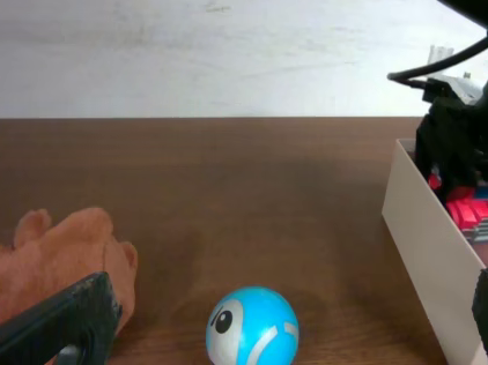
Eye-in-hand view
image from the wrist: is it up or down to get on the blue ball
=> Down from the camera's view.
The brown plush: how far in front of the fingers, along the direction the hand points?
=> 3.8 inches or so.
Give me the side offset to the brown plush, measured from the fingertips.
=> Just about 7.0 inches to the left.
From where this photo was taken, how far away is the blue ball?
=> The depth is 8.6 inches.
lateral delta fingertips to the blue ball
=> My estimate is 1.0 inches to the left.
